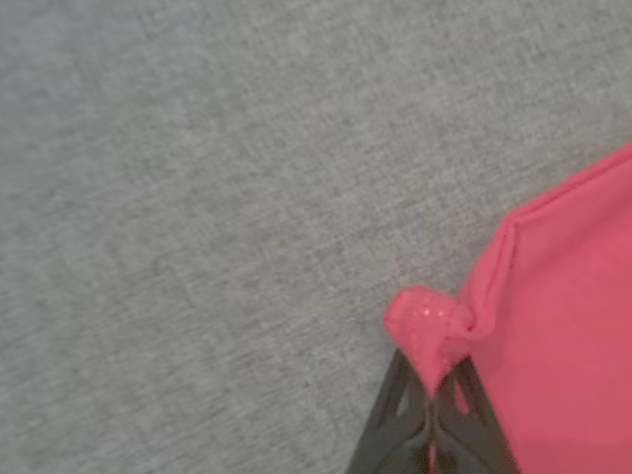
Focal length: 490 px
[request] Depth estimate for the surface at column 316, row 165, please. (Unit: millimeters) No need to be exact.
[reply] around 107 millimetres
[request] Depth estimate for the surface at column 231, row 409, please. (Unit: millimeters) No need to be exact.
[reply] around 100 millimetres
[request] Depth estimate for the surface at column 376, row 75, please. (Unit: millimeters) No need to be exact.
[reply] around 109 millimetres
[request] Depth estimate for the surface at column 561, row 305, please. (Unit: millimeters) No need to be exact.
[reply] around 98 millimetres
[request] Depth estimate for the surface at column 196, row 372, please. (Unit: millimeters) No need to be exact.
[reply] around 102 millimetres
[request] Depth estimate for the surface at column 554, row 188, please. (Unit: millimeters) No need to be exact.
[reply] around 100 millimetres
